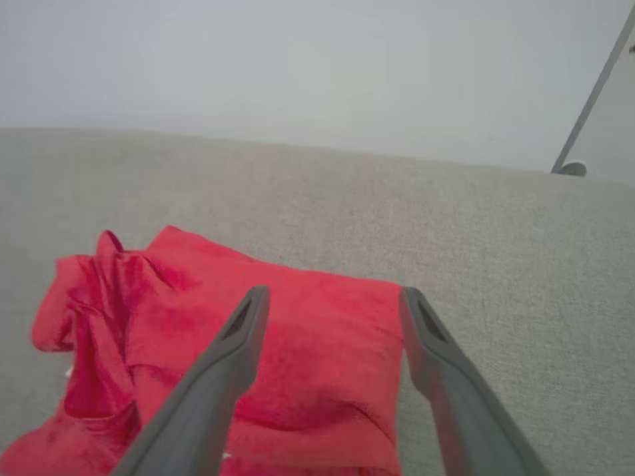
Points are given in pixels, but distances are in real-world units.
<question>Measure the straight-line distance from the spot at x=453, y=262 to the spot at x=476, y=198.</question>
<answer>The 3D distance between the spot at x=453, y=262 and the spot at x=476, y=198 comes to 10.0 centimetres.</answer>
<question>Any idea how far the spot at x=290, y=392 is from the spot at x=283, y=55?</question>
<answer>The 3D distance between the spot at x=290, y=392 and the spot at x=283, y=55 comes to 49.3 centimetres.</answer>
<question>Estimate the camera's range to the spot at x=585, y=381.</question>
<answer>The spot at x=585, y=381 lies at roughly 19.4 centimetres from the camera.</answer>
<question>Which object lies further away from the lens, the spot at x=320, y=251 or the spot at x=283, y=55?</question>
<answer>Between the spot at x=320, y=251 and the spot at x=283, y=55, the object deeper in the scene is the spot at x=283, y=55.</answer>
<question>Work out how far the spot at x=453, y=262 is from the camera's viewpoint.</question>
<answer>From the viewpoint of this photo, the spot at x=453, y=262 is 26.1 centimetres away.</answer>
